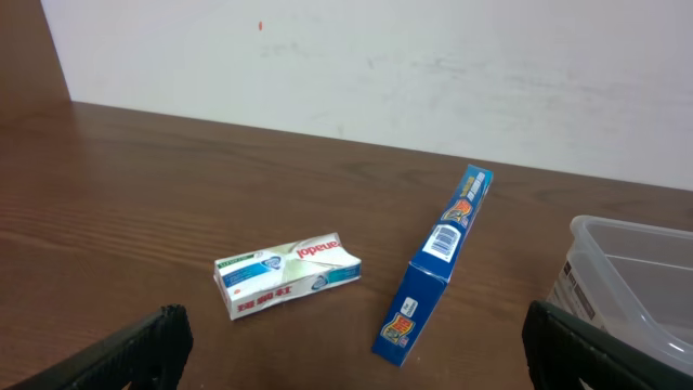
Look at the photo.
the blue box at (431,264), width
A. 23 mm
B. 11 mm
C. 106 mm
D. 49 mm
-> A
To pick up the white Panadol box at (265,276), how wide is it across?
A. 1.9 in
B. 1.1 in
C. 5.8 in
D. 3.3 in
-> A
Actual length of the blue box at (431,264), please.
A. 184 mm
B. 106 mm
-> A
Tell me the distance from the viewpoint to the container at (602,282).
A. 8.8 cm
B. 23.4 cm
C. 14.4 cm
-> B
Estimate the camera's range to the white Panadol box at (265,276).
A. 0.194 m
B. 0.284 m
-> B
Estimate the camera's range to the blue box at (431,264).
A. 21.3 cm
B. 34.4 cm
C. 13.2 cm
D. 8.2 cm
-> A
